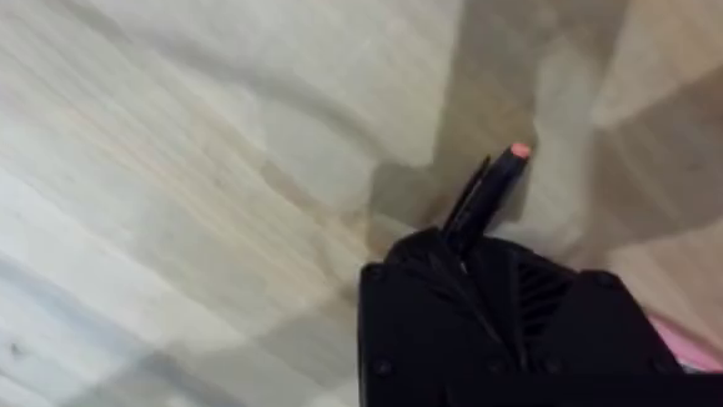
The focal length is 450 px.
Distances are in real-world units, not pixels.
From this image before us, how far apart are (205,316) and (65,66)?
0.137 metres

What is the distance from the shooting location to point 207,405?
0.279 m

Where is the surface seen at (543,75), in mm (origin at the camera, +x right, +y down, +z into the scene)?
(71, -50, 181)

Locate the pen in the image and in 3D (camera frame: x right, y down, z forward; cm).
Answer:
[486, 189], at (5.5, -0.6, 20.3)

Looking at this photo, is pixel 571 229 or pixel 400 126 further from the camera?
pixel 571 229

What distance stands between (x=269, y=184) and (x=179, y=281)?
0.255 feet

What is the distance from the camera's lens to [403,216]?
8.40 inches

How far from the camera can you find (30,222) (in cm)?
21.9

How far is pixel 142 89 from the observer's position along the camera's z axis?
187 mm

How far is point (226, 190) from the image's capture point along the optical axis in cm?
20.9

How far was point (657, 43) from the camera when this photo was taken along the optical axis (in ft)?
0.572

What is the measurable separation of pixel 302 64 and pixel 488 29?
0.072 metres

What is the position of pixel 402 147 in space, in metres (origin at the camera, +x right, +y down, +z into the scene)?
(0.018, -0.024, 0.197)

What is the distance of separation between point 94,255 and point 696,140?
11.09 inches

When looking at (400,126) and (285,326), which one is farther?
(285,326)

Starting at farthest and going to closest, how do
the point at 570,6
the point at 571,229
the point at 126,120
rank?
the point at 571,229
the point at 126,120
the point at 570,6

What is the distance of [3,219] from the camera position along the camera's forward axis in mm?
219

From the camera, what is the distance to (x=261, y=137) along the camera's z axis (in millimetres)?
196
